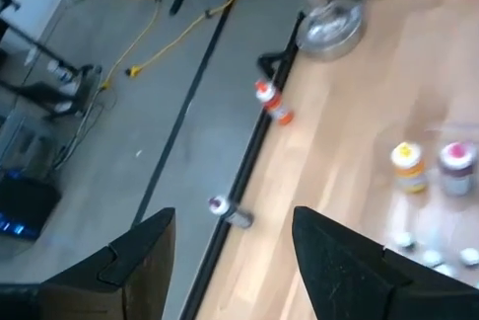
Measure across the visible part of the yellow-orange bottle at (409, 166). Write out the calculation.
Actual size ≈ 3.7 cm
Edge pixels: (394, 170), (424, 164)
Size in pixels = √((424 − 394)² + (170 − 164)²) = 31 px
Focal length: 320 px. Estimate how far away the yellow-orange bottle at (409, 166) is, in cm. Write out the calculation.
Depth = focal length × actual size ÷ size in pixels = 320 × 3.7 ÷ 31 = 38.2 cm
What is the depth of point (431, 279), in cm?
6.2
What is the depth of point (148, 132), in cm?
247.2
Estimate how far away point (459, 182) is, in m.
0.39
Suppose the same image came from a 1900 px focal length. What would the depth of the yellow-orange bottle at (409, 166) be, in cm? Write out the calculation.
Depth = focal length × actual size ÷ size in pixels = 1900 × 3.7 ÷ 31 = 226.8 cm
